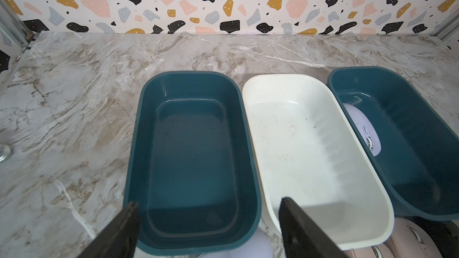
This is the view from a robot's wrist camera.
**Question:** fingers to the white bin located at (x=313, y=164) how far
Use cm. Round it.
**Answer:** ~29 cm.

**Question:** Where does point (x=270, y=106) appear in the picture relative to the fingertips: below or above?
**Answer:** Above.

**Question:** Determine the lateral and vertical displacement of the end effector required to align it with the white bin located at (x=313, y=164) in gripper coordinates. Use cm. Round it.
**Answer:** Right 18 cm / down 14 cm.

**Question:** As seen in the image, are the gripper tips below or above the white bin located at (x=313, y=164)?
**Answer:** Below.

